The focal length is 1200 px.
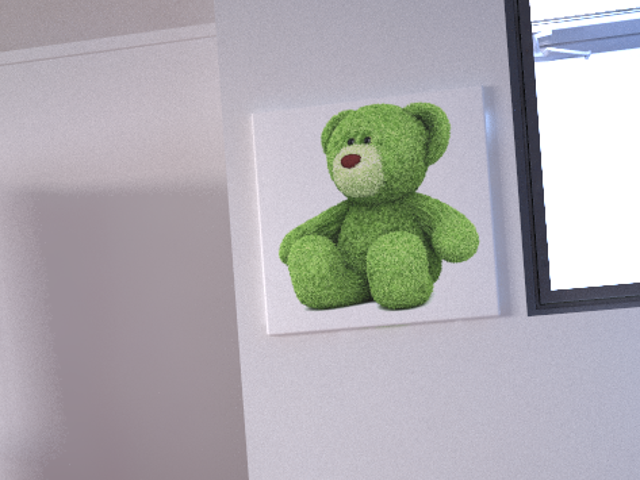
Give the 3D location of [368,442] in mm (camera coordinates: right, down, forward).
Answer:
(97, 396, 2334)

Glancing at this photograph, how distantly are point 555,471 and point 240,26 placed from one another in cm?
107

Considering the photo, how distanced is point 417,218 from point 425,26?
0.37 m

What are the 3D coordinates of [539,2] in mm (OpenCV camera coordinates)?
(422, -455, 2474)

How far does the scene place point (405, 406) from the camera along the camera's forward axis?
2.34 m

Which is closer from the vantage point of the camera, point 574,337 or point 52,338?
point 574,337

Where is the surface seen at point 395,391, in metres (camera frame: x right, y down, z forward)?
(0.15, 0.29, 2.34)

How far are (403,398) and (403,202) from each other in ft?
1.24

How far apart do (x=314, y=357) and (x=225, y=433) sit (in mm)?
472

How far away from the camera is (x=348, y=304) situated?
2357mm

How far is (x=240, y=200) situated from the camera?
2.43m

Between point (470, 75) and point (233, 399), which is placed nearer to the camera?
point (470, 75)

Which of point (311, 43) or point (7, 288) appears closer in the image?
point (311, 43)

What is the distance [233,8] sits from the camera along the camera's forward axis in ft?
8.13

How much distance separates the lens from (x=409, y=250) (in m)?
2.36

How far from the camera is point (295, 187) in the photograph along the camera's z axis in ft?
7.87

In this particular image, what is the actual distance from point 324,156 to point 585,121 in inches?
20.0

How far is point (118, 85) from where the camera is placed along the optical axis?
2.87 meters

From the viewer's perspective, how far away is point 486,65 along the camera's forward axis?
241cm

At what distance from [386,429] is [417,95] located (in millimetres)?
647

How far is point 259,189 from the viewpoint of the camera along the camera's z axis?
7.90ft
